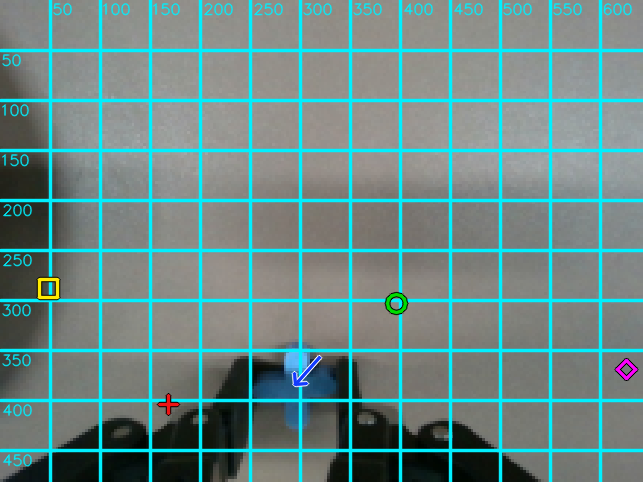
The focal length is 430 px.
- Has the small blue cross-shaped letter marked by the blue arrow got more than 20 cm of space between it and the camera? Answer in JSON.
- {"estimate": false}
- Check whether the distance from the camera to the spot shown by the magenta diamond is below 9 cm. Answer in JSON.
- {"estimate": false}
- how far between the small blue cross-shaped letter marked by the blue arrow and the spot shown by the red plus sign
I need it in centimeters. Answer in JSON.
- {"estimate_cm": 4.8}
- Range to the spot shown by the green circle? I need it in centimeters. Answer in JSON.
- {"estimate_cm": 15.6}
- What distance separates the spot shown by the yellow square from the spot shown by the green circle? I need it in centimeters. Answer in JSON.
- {"estimate_cm": 12.2}
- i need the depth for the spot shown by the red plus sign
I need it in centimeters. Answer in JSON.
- {"estimate_cm": 15.7}
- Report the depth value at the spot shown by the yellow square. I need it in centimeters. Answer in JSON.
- {"estimate_cm": 14.9}
